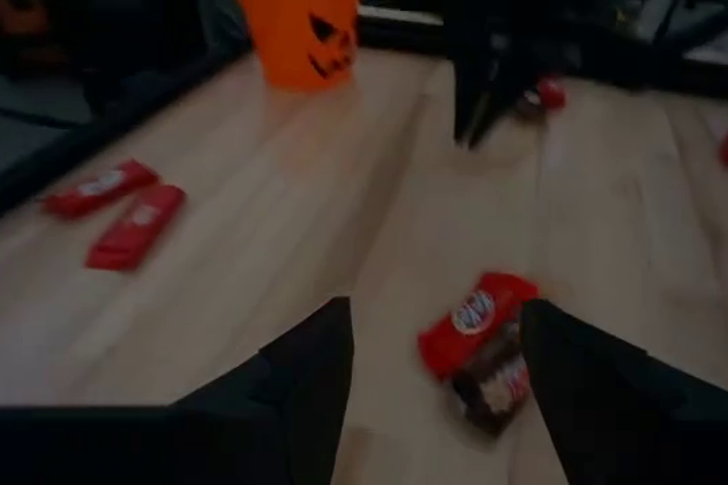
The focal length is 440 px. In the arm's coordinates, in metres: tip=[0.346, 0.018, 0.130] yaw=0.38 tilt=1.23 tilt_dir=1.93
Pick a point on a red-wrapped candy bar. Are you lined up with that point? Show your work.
Red-wrapped candy bar: at (471, 321)
Spot straight below the gripper: below the picture
Gap right in the picture: about 0.037 m
Gap up in the picture: about 0.103 m
Picture right, in the arm's axes = (cos(yaw), sin(yaw)) = (cos(0.38), sin(0.38)) = (0.929, 0.371)
Picture up, in the arm's axes = (-sin(yaw), cos(yaw)) = (-0.371, 0.929)
Move = gap right * picture right + gap up * picture up = 0.037 * (0.929, 0.371) + 0.103 * (-0.371, 0.929) = (-0.004, 0.109) m
New position = tip + move = (0.346, 0.018) + (-0.004, 0.109) = (0.342, 0.127) m
Distance to move = sqrt((-0.004)^2 + 0.109^2) = 0.109 m
Lined up (within 0.02 m)? 0.109 >= 0.02, so no
